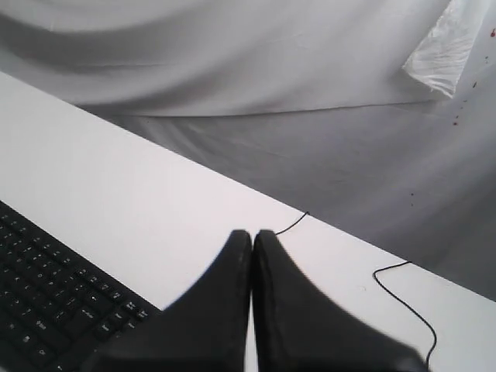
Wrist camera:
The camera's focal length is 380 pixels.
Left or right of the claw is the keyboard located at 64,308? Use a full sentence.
Relative to the gripper, the keyboard located at 64,308 is on the left.
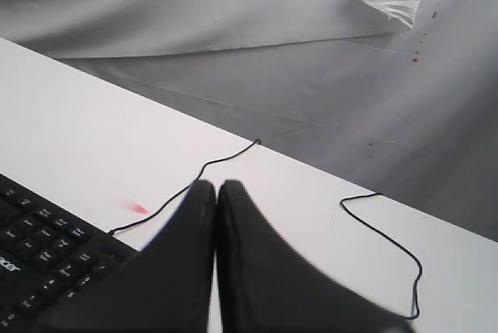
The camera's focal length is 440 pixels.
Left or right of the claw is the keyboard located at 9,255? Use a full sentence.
Relative to the gripper, the keyboard located at 9,255 is on the left.
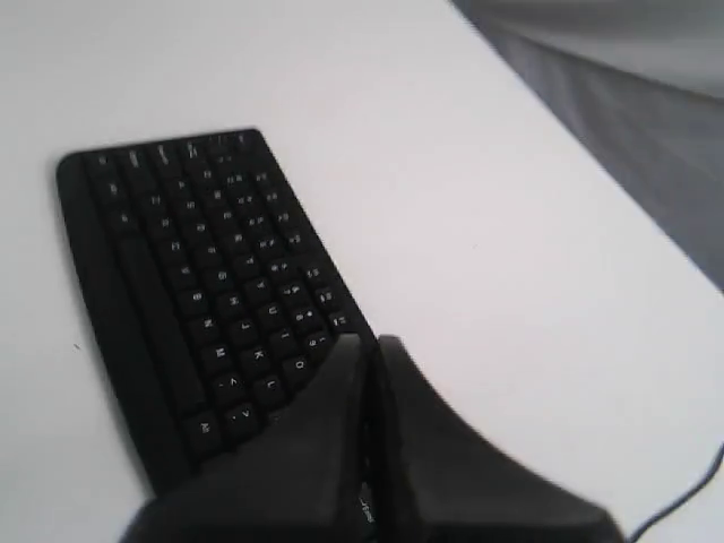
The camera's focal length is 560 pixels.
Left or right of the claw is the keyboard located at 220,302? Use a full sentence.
Relative to the gripper, the keyboard located at 220,302 is on the left.
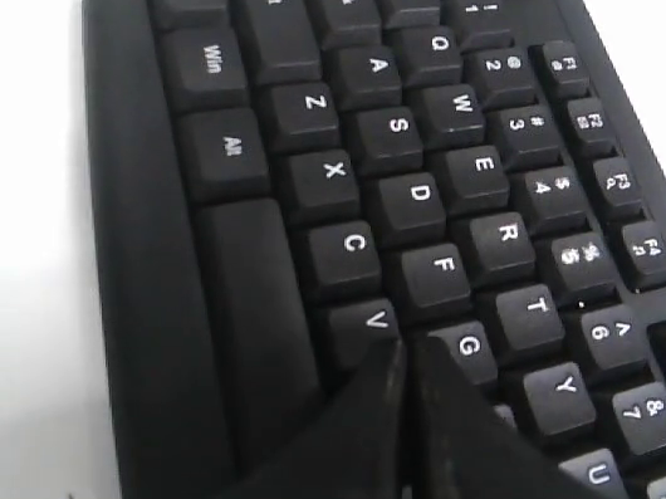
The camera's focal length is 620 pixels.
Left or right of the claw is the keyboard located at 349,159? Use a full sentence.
Relative to the gripper, the keyboard located at 349,159 is on the left.
